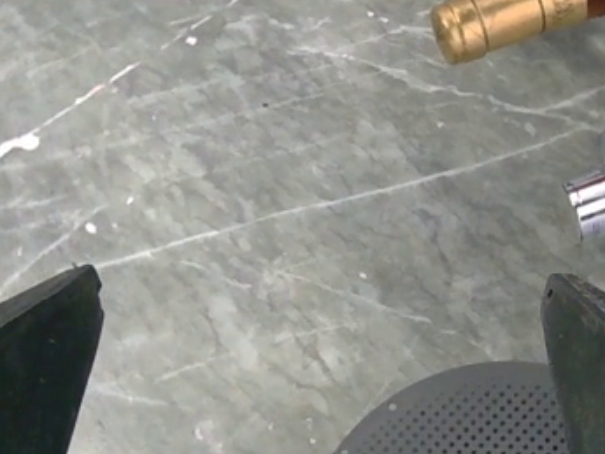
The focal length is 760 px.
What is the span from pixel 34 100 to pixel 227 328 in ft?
0.694

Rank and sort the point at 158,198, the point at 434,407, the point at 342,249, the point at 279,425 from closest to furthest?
the point at 434,407 < the point at 279,425 < the point at 342,249 < the point at 158,198

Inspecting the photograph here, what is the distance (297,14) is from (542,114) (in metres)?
0.176

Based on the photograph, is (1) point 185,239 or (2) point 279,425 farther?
(1) point 185,239

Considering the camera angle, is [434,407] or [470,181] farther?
[470,181]

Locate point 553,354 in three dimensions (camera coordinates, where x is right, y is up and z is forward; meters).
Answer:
(0.047, -0.024, 0.141)

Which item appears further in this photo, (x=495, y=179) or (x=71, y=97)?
(x=71, y=97)

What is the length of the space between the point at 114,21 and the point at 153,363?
0.789 ft

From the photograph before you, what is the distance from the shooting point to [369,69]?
48.8cm

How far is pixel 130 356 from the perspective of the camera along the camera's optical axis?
0.449 meters

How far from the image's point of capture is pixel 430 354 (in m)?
0.422

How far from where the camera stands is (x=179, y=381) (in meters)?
0.439

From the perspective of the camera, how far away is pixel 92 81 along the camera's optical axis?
517 millimetres

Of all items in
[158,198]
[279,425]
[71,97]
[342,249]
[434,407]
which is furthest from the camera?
[71,97]

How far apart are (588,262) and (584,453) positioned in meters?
0.325

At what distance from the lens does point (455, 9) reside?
12.46 inches

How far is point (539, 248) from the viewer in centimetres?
43.3

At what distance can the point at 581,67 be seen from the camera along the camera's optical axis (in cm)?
46.6

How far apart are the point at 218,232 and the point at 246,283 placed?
0.037 meters

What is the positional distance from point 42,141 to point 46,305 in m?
0.405

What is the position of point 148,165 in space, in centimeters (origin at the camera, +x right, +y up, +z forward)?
(-9.7, 3.9, 48.9)

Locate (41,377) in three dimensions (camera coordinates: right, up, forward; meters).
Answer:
(-0.042, -0.024, 0.127)

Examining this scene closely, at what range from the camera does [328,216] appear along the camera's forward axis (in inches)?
18.04
